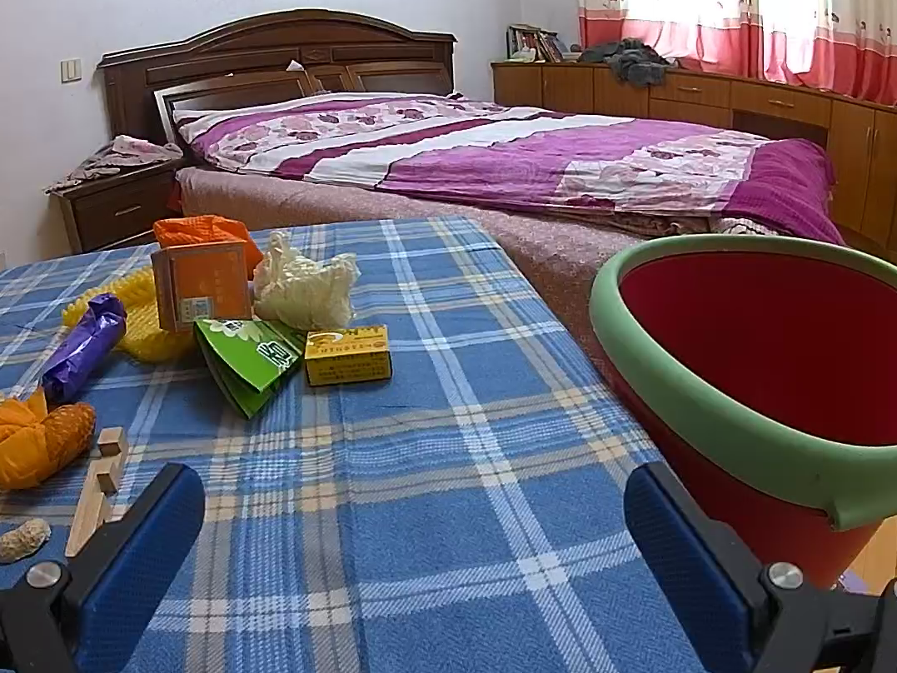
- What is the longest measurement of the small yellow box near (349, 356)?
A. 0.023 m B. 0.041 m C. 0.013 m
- B
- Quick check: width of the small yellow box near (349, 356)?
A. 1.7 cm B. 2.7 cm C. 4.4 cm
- B
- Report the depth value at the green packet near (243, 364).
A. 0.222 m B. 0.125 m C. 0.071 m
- A
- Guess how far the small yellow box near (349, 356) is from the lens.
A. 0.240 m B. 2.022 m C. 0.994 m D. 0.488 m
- A
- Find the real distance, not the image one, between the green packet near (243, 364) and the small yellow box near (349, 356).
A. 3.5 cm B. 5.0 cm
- B
